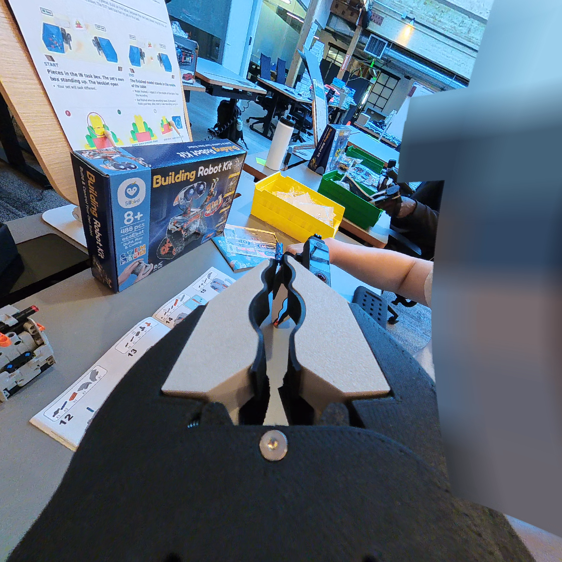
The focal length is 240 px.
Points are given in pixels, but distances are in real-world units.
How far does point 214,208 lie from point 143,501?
54.5cm

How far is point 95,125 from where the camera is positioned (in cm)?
35.2

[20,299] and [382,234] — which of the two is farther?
[382,234]

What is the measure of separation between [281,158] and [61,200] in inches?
56.72

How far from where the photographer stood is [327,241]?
1.737ft

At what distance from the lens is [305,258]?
39.6 centimetres

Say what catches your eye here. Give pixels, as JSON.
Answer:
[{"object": "small blue pin", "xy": [278, 251]}]

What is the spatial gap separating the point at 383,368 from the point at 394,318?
1.936 metres

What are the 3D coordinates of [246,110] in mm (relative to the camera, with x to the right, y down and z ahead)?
(-732, -3598, 4976)

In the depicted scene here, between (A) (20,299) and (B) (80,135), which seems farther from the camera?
(A) (20,299)

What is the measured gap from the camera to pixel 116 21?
13.79 inches

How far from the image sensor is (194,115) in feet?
11.703

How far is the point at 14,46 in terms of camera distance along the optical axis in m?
0.259

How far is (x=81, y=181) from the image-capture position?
299 mm

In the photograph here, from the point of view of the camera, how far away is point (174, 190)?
38.9 cm

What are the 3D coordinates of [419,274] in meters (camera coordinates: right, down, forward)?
(0.314, -0.016, 0.537)

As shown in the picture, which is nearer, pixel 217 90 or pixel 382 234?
pixel 382 234

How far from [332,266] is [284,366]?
1.308 ft
